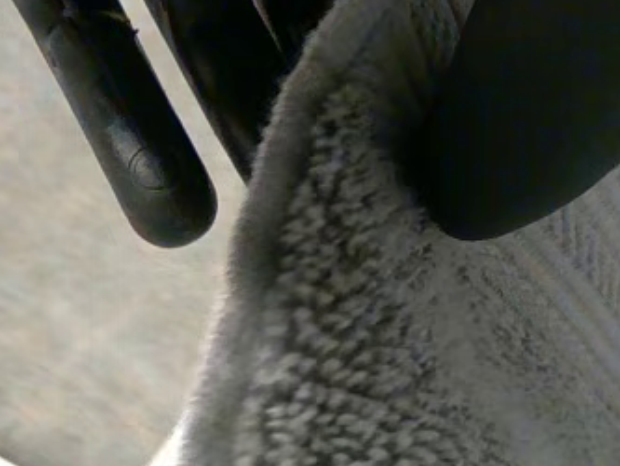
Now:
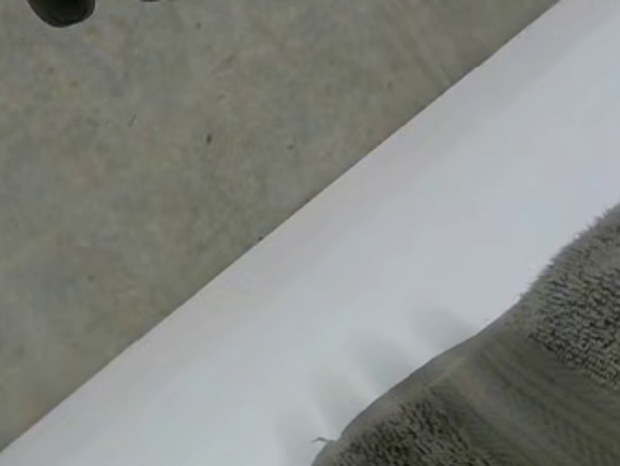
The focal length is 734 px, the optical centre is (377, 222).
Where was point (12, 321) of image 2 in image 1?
[125, 371]
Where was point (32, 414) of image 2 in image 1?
[158, 441]
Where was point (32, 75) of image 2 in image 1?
[96, 171]
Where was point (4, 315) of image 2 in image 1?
[118, 368]
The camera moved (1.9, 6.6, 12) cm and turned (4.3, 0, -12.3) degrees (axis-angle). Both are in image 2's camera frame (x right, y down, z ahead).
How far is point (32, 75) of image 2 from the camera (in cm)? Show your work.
Match in image 1: (96, 171)
Lens distortion: small
With the camera's turn undone = (96, 171) rotated by (-4.3, 0, 12.3) degrees = (109, 167)
Disparity in y = 167 - 75 = 92 px
Pixels from centre = 167 - 222 = -55 px
Depth = (focal length * move down - pixels from centre * move ahead) / disparity = (734 * 6.6 - (-55) * 12) / 92 = (4844.4 - (-660)) / 92 = 5504.4 / 92 = 59.8 cm
